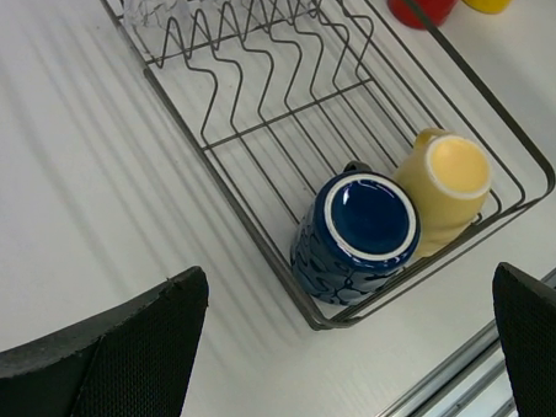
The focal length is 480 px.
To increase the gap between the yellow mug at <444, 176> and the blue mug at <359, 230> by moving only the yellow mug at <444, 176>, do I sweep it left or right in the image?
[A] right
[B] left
A
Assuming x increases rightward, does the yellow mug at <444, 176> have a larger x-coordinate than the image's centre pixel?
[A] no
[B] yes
B
